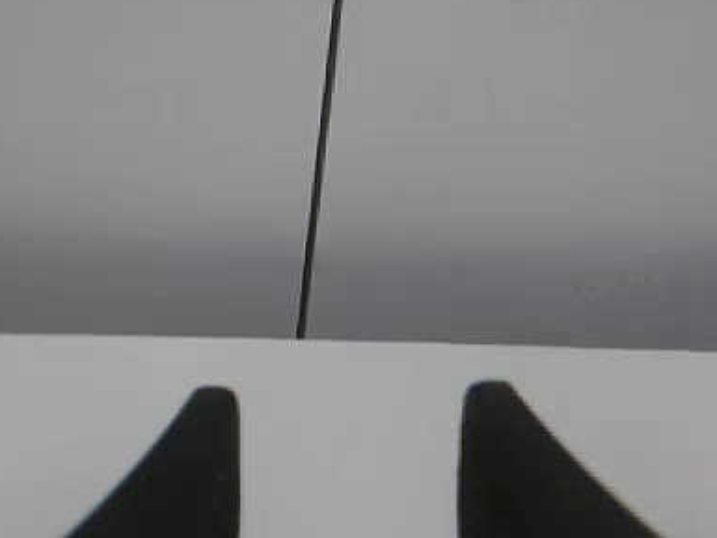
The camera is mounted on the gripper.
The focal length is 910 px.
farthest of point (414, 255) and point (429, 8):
Point (414, 255)
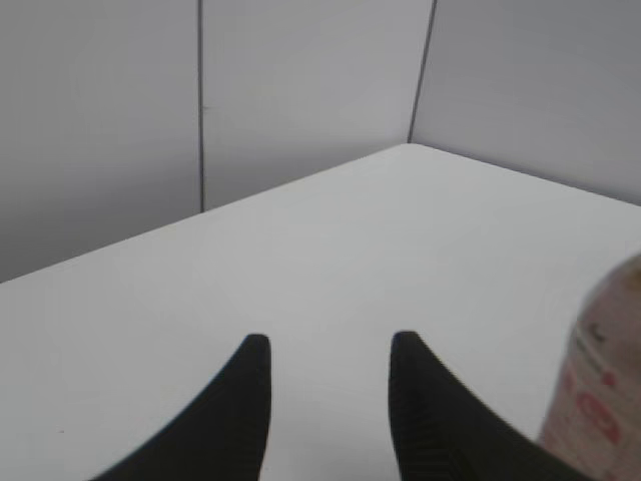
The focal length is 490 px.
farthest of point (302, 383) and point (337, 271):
Point (337, 271)
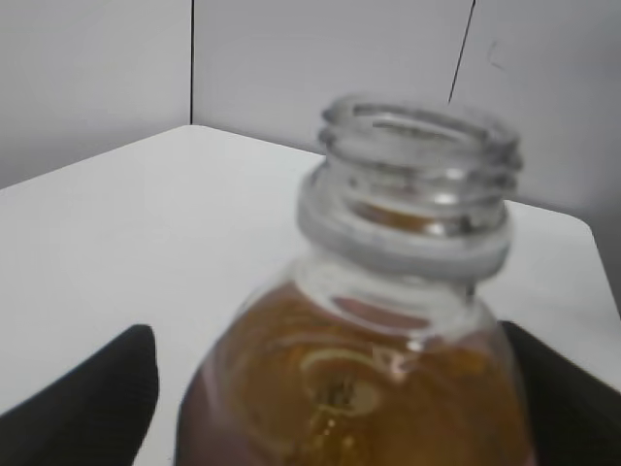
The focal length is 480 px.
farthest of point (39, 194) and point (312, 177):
Point (312, 177)
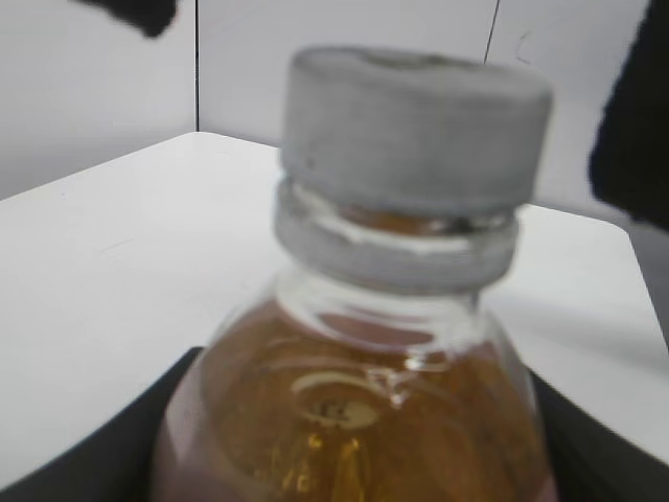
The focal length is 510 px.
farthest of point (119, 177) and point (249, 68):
Point (249, 68)
